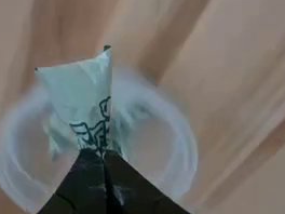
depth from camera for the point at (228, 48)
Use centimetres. 21.2
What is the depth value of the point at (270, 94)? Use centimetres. 23.5
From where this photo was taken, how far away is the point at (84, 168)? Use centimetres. 9.0
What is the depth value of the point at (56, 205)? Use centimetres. 6.8
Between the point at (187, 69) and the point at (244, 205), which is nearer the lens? point at (187, 69)
